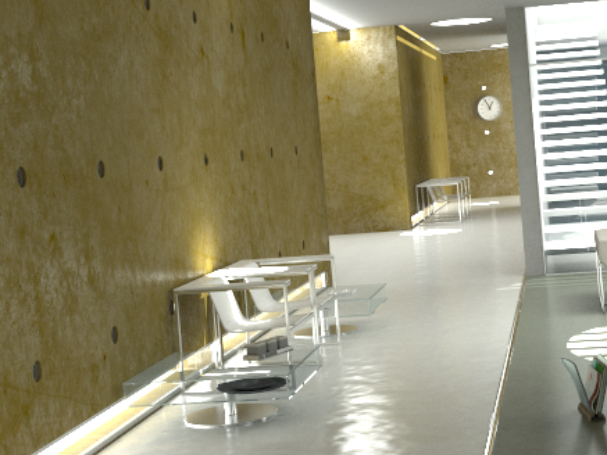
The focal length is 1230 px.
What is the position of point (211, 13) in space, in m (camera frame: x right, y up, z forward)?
(-0.68, 1.58, 9.08)

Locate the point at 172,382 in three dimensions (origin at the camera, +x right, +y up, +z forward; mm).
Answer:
(-687, -817, 6677)

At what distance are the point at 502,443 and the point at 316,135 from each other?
23.1ft

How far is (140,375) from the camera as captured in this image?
694 centimetres

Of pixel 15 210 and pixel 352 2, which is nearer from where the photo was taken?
pixel 15 210

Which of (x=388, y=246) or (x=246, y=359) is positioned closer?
(x=246, y=359)

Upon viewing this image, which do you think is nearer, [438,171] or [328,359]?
[328,359]

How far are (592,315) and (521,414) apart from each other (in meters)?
3.20

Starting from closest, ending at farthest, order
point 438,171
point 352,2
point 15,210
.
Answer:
point 15,210 → point 352,2 → point 438,171

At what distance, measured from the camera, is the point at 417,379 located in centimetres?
762

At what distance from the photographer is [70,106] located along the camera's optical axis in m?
6.38

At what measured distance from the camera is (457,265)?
13838 mm

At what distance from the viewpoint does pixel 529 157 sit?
1219 centimetres

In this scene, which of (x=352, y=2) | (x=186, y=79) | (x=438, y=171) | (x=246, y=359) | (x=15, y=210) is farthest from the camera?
(x=438, y=171)

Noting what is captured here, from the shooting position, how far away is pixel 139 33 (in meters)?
7.49

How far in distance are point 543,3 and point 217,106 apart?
432cm

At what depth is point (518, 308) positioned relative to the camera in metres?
10.2

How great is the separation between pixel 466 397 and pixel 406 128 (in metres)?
13.3

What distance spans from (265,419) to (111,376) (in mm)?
874

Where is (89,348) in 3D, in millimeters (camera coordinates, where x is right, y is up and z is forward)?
(-1088, -616, 6462)

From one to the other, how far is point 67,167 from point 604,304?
524 centimetres

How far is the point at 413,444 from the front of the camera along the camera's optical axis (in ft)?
19.8

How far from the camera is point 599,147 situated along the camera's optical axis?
12.1 meters
